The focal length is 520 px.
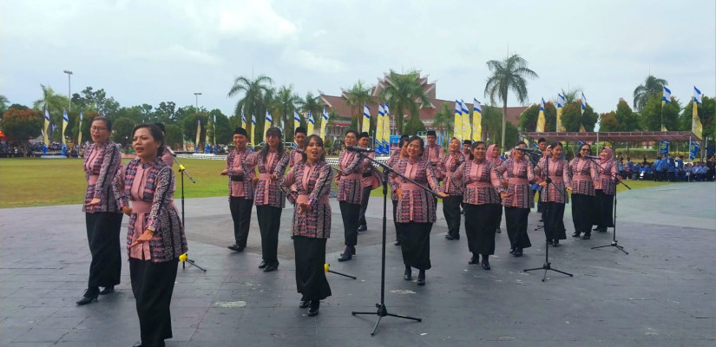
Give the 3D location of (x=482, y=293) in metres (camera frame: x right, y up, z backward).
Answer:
(1.37, -1.32, -5.70)

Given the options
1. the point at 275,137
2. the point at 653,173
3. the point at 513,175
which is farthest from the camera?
the point at 653,173

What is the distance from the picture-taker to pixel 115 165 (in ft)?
17.1

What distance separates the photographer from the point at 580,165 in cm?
943

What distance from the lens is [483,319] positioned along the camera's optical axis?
4.79 meters

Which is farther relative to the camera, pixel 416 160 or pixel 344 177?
pixel 344 177

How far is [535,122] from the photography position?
58.7 meters

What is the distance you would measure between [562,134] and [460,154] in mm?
26136

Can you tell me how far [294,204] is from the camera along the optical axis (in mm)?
5207

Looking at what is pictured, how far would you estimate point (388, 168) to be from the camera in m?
4.78

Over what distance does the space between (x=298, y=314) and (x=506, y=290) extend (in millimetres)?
2448

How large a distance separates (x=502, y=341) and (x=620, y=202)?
12934 millimetres

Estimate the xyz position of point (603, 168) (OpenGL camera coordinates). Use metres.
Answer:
(4.54, 0.09, -9.59)

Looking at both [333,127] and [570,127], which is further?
[333,127]

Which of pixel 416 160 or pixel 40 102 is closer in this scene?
pixel 416 160

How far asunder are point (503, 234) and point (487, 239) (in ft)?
9.91

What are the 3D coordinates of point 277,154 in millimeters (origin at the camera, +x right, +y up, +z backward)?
(-1070, 247, -6879)

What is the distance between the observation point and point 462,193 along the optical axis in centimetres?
923

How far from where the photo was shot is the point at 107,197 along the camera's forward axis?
5.13 m

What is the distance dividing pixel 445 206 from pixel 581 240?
251cm

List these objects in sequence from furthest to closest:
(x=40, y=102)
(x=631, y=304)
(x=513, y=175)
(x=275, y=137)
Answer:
1. (x=40, y=102)
2. (x=513, y=175)
3. (x=275, y=137)
4. (x=631, y=304)

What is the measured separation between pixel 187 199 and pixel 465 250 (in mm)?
9321

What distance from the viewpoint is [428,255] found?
609 cm
